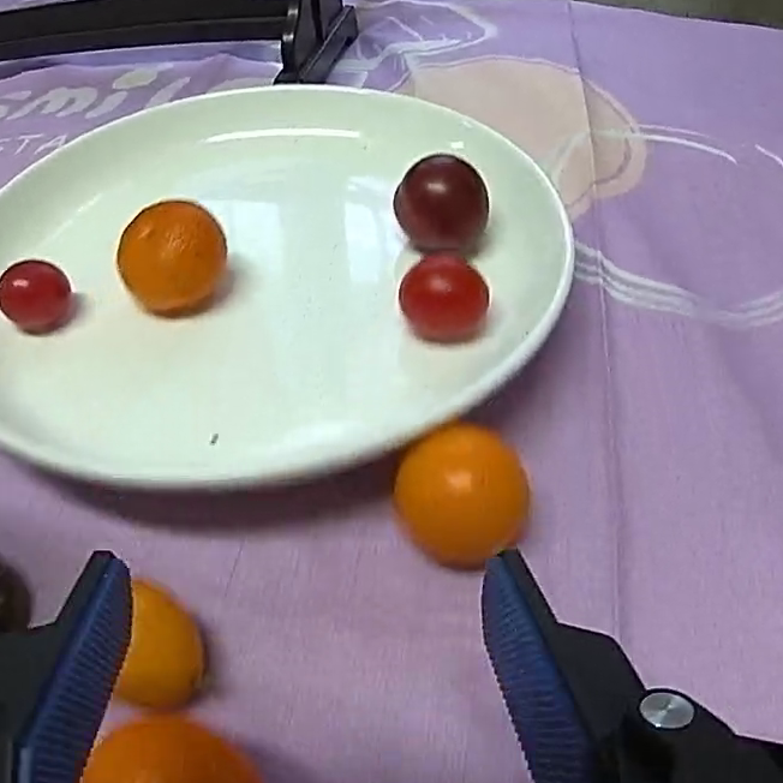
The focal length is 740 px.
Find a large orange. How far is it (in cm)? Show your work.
Pixel: (461, 494)
Endpoints: (407, 532), (517, 457)
Apparent size = √((517 - 407)² + (532 - 457)²) = 133 px
Real size ≈ 3.6 cm
Depth = focal length · real size / apparent size = 740 · 3.6 / 133 = 20.0 cm
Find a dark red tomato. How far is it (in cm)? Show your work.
Pixel: (441, 293)
Endpoints: (399, 298), (488, 298)
Apparent size = 488 - 399 = 89 px
Real size ≈ 3.1 cm
Depth = focal length · real size / apparent size = 740 · 3.1 / 89 = 25.8 cm
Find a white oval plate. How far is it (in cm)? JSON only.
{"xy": [302, 375], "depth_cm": 26.1}
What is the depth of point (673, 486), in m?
0.212
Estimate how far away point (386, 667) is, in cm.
19.0
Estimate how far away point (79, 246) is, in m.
0.329
